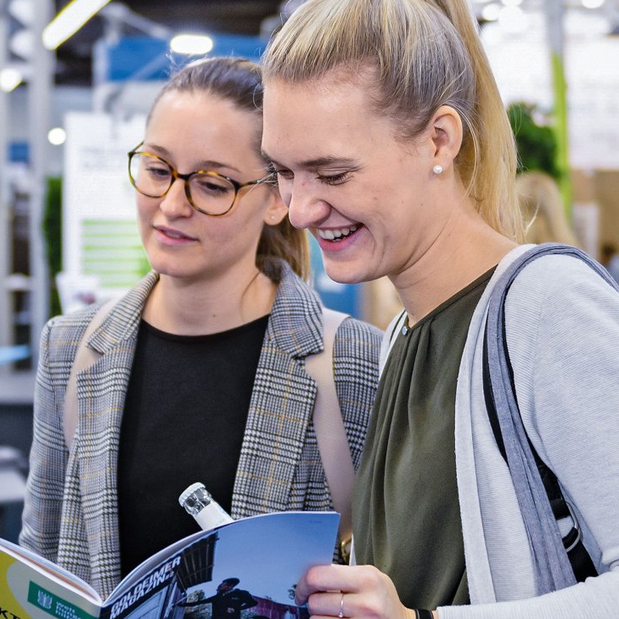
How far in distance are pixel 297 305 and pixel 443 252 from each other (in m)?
0.62

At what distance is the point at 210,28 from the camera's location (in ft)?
39.3

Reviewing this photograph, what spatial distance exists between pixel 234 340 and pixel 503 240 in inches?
29.3

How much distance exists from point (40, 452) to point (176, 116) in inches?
30.3

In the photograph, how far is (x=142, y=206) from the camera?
1.77 metres

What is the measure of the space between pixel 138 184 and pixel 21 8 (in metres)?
7.73

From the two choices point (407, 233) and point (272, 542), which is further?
point (407, 233)

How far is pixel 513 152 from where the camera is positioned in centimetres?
141

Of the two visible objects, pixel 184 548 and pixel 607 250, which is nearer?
pixel 184 548

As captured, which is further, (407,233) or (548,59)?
(548,59)

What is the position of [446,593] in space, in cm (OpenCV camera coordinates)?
(18, 37, 115)

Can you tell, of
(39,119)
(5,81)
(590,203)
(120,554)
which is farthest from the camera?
(5,81)

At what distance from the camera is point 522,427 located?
3.48ft

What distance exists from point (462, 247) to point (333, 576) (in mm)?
514

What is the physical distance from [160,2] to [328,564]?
36.3 ft

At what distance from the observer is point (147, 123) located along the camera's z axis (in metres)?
1.86

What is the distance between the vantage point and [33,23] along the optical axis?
6.83m

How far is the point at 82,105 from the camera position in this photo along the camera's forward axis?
16116 mm

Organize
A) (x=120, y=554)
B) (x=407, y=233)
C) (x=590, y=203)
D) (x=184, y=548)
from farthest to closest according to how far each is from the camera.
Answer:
(x=590, y=203), (x=120, y=554), (x=407, y=233), (x=184, y=548)

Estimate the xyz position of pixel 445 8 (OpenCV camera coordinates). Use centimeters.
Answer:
(21, -46, 134)

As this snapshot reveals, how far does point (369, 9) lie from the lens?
4.08 feet

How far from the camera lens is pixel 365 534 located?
134 centimetres

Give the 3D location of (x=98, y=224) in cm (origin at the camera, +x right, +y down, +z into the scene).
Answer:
(-153, -62, 628)
